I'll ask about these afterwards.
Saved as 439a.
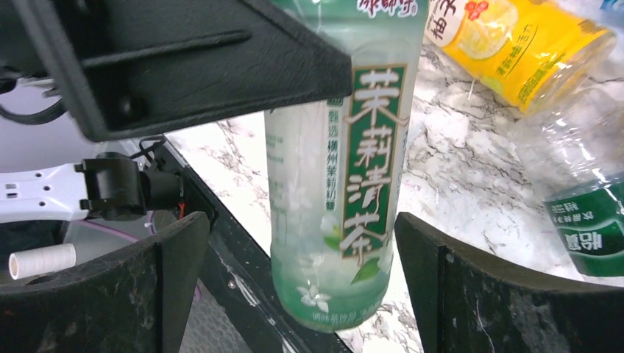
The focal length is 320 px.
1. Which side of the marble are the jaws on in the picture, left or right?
left
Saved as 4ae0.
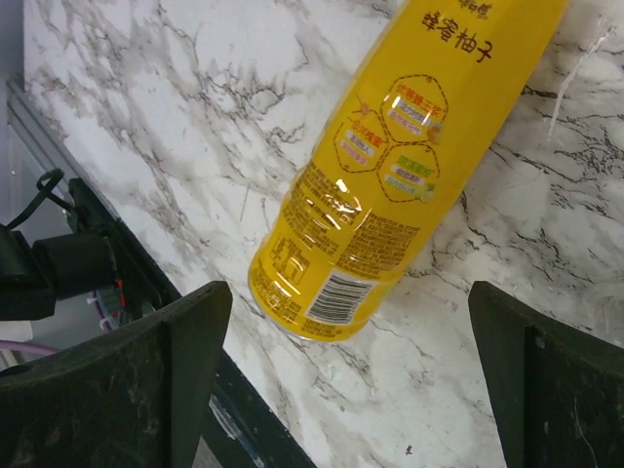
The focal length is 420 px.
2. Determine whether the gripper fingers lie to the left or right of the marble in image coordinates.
right
